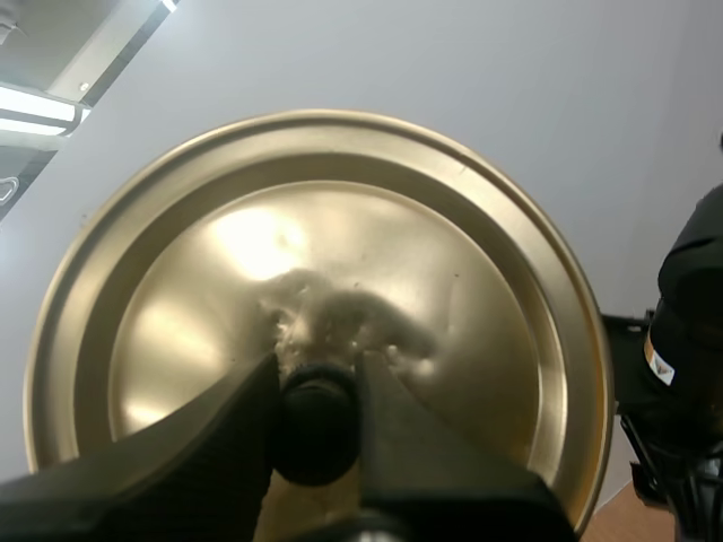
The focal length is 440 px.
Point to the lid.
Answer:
[452, 282]

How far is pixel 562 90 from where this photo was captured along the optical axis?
0.455 m

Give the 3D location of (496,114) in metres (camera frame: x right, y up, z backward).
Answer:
(0.130, 0.159, -0.448)

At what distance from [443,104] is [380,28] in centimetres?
9.2

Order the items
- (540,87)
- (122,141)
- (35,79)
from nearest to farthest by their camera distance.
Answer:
(122,141), (540,87), (35,79)

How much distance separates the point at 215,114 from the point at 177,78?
1.67 inches

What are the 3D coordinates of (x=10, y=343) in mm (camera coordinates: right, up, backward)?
(-345, -71, -418)

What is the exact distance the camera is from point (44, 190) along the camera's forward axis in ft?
1.276

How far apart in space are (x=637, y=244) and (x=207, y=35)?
51.1 centimetres

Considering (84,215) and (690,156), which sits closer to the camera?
(84,215)

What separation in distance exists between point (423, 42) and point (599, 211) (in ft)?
0.887

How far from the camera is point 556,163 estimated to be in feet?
1.551

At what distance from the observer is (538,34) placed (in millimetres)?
437

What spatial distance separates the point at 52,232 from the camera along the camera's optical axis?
39.9 cm

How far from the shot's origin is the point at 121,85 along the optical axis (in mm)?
378

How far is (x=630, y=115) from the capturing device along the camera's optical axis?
0.476 meters

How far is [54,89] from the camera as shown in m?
2.830

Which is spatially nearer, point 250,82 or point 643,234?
point 250,82
